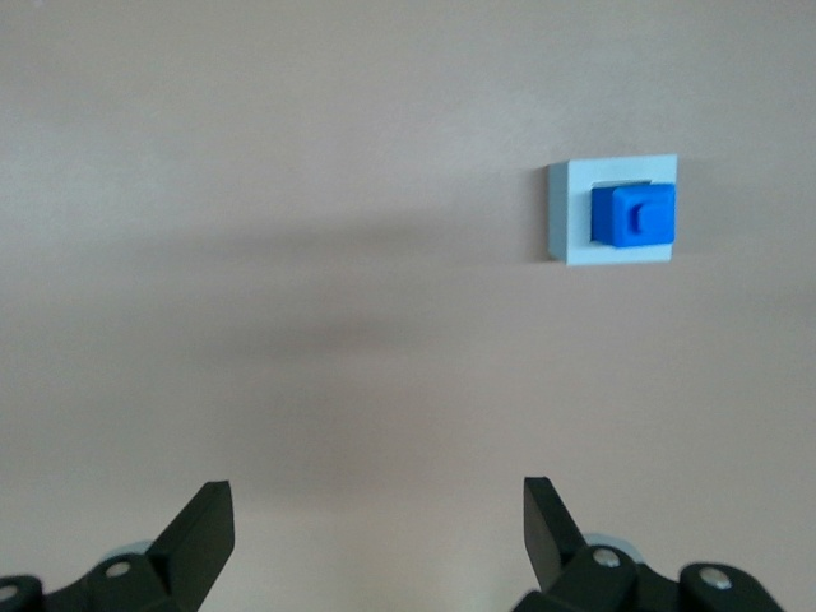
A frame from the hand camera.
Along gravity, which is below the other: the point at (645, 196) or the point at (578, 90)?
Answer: point at (578, 90)
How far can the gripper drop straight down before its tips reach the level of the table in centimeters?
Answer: 37.9
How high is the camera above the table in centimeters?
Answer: 51.7
